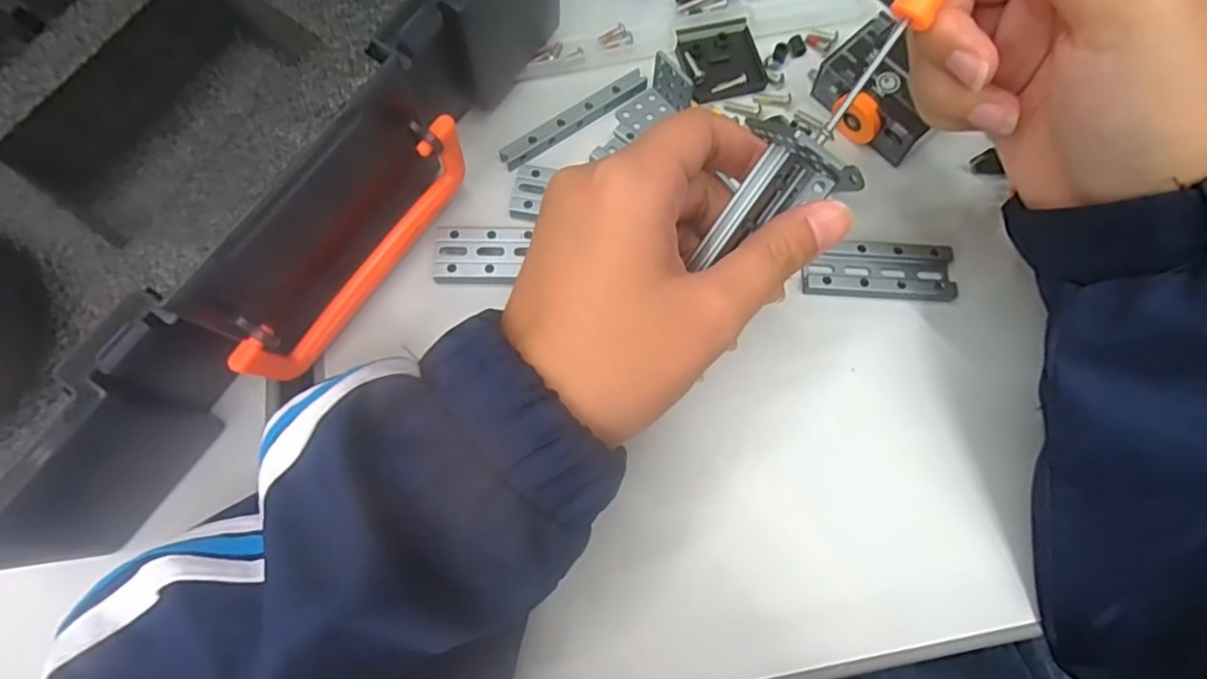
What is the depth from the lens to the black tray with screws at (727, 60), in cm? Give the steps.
Edges: (681, 67), (758, 50)
Actual span parallel to the image plane ≈ 3.8 cm
Apparent span = √((758 - 681)² + (67 - 50)²) = 79 px
Focal length ≈ 610 px
Depth = focal length × actual span / apparent span = 610 × 3.8 / 79 = 29.3 cm
